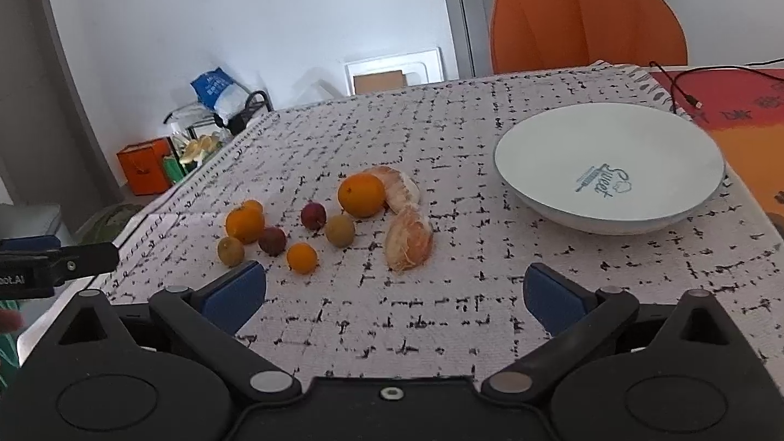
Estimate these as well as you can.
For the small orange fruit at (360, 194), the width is 0.042 metres.
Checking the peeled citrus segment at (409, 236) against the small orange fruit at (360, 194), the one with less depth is the peeled citrus segment.
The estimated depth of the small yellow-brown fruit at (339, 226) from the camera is 0.335 metres.
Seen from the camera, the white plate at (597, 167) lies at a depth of 0.347 metres.
